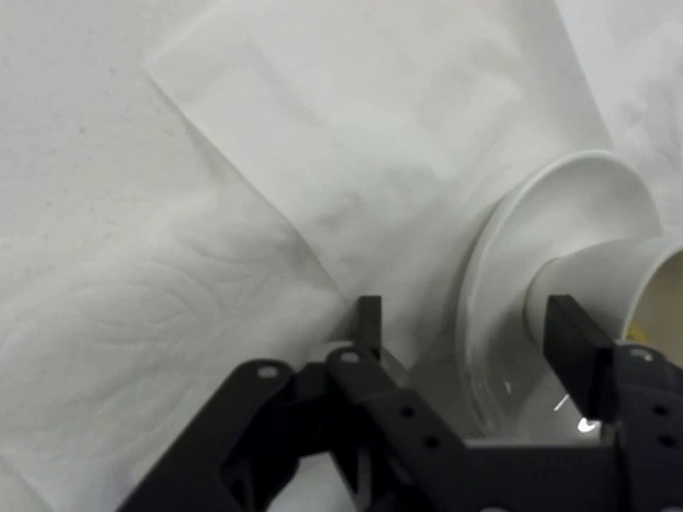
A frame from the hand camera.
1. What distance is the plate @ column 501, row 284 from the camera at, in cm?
roughly 18.7 cm
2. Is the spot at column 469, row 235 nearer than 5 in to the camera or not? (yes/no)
no
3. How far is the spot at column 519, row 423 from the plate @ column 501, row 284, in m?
roughly 0.058 m
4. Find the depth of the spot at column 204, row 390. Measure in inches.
roughly 5.7 in
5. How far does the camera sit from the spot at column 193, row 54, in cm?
roughly 12.7 cm
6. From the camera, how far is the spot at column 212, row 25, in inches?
roughly 5.0 in
